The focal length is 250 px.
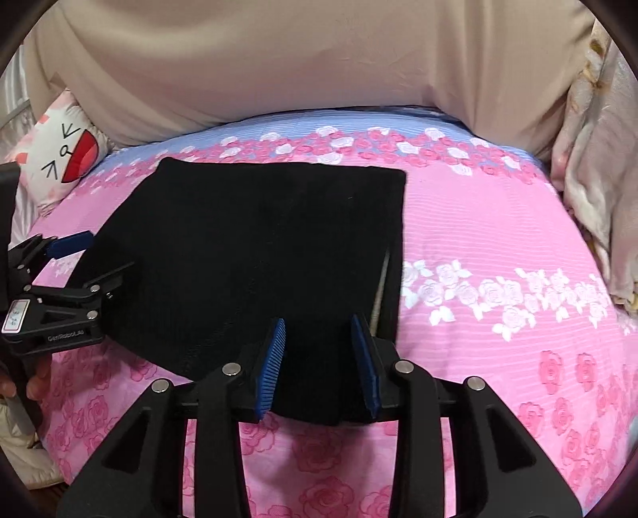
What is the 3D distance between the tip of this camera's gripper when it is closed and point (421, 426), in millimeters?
84

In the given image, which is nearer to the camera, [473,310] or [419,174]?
[473,310]

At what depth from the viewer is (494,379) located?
14.0 cm

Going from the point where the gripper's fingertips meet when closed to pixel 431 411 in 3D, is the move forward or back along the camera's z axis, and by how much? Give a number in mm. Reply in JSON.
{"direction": "back", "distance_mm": 75}

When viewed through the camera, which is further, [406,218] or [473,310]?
[406,218]

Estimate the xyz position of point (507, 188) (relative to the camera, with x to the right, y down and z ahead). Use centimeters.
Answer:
(28.8, -10.8, 27.7)

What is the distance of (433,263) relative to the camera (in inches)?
8.37

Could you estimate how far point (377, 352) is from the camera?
0.087 m

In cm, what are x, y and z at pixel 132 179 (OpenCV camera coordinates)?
(-42.0, -18.4, 41.8)

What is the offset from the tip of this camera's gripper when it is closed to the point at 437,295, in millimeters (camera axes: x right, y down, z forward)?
(103, -6, 63)

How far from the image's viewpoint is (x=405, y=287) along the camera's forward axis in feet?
0.656

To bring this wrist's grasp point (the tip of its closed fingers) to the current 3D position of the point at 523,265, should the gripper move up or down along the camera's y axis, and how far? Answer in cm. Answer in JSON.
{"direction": "up", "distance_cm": 3.1}

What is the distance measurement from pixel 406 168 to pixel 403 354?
25.0 centimetres

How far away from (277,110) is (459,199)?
37.7cm

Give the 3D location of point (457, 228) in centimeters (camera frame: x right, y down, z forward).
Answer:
(15.4, -3.4, 23.7)

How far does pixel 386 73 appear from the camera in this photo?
31.0 centimetres

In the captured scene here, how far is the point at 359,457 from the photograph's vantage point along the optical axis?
0.123 meters

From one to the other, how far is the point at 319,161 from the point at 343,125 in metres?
0.130

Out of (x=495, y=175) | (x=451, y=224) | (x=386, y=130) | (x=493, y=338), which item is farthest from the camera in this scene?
(x=386, y=130)

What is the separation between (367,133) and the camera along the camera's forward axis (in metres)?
0.373

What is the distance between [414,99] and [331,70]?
0.164 metres

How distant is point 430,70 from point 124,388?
0.591 meters

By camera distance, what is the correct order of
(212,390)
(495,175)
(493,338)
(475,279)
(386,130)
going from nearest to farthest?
(212,390) → (493,338) → (475,279) → (495,175) → (386,130)

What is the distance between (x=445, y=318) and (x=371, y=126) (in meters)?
0.357

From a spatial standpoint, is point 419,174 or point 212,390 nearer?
point 212,390

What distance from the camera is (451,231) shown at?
236 millimetres

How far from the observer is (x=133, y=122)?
446mm
